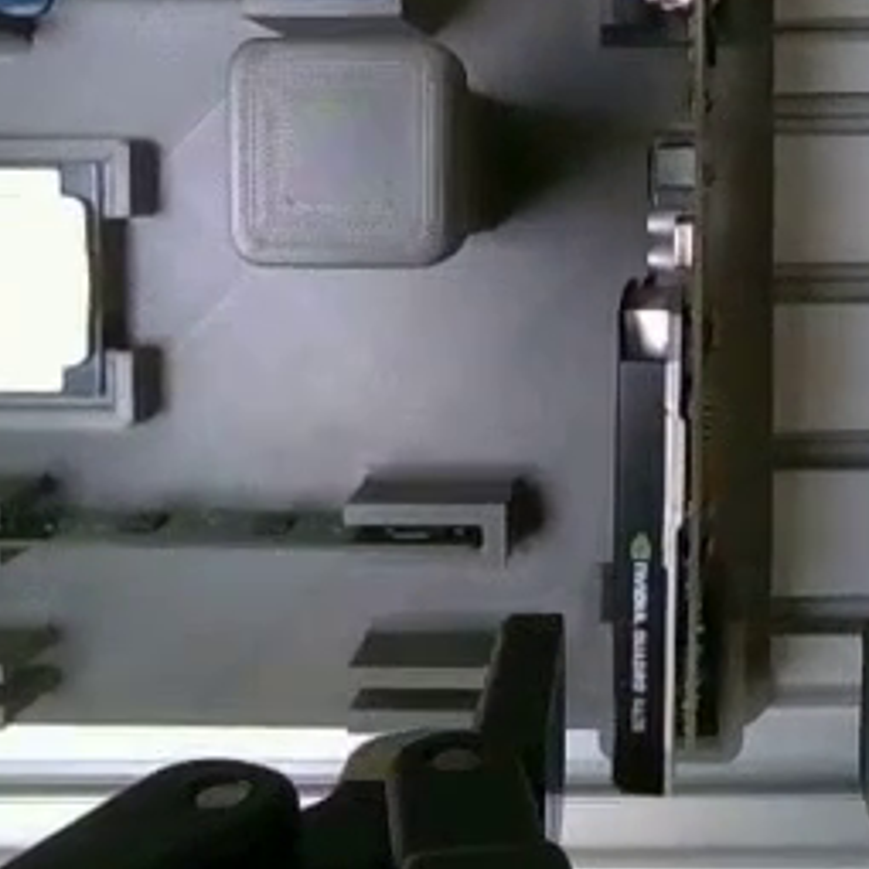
Measured horizontally, which side edge of the photo is a shorter distance from the gpu at (673, 335): right or left?

right

To bring the grey block at (352, 141) toward the gpu at (673, 335), should the gripper drag it rightward in the image?

yes

Cropping away the upper part of the picture bit by bit, which of the grey block at (352, 141) or the gpu at (673, 335) is the last to remain?

the gpu

